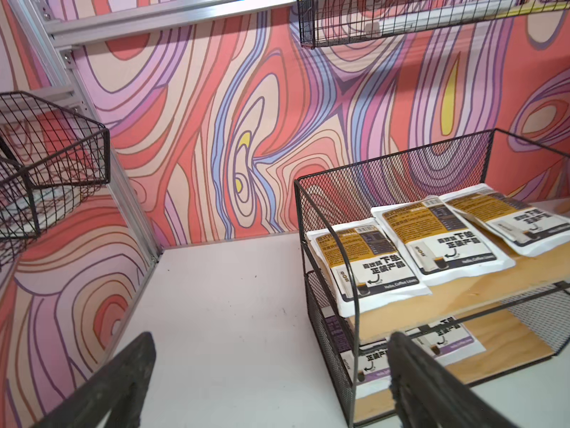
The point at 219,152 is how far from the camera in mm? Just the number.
540
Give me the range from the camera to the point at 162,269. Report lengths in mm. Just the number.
562
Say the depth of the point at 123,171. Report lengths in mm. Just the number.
535
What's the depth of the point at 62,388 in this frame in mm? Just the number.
358
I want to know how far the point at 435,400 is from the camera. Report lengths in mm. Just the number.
74
